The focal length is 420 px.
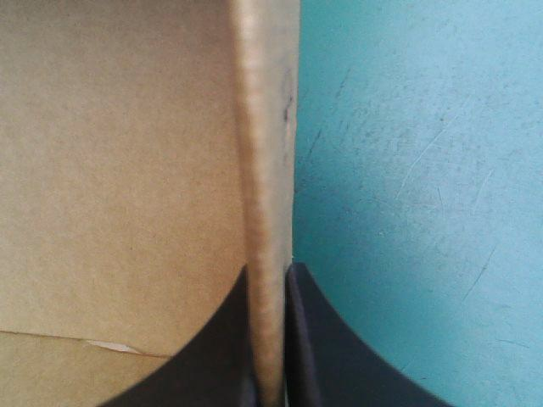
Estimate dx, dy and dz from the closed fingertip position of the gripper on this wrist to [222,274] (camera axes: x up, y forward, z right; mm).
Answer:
(-9, 70, -23)

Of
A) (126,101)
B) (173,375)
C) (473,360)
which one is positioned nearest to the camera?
(173,375)

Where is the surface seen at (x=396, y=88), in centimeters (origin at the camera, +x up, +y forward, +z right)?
(7.2, 31.7, 9.5)

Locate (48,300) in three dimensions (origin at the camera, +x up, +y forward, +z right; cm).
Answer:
(-6.0, 21.9, -11.5)

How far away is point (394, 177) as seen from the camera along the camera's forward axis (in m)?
0.305

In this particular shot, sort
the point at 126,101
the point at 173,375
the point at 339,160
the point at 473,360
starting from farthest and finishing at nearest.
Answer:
the point at 339,160 > the point at 473,360 > the point at 126,101 > the point at 173,375

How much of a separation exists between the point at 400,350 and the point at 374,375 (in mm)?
238

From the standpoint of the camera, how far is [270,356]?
0.291 feet

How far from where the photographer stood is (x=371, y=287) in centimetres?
29.4

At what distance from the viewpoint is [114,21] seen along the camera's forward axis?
16.6 cm

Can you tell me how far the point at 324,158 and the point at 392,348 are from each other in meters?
0.141

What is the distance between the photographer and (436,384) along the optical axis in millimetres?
271

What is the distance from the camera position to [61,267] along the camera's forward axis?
210 mm

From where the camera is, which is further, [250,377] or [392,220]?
[392,220]

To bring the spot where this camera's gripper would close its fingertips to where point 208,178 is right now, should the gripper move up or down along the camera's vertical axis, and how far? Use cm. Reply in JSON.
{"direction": "up", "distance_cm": 3.4}

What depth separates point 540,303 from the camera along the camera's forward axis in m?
0.263

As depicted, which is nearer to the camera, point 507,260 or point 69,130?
point 69,130

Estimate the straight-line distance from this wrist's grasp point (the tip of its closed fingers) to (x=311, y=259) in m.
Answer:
0.192

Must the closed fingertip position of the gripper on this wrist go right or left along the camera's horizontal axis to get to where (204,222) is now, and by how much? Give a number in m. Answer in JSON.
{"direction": "left", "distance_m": 0.030}

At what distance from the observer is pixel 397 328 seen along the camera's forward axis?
0.284 meters

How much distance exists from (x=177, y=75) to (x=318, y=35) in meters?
0.209

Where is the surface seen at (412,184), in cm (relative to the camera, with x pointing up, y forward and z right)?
(0.0, 30.0, 10.2)

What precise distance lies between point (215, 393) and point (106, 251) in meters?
0.156

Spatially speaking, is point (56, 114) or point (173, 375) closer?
point (173, 375)

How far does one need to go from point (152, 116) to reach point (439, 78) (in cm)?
22.4

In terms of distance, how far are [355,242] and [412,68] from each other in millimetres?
138

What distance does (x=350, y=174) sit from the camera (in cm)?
31.5
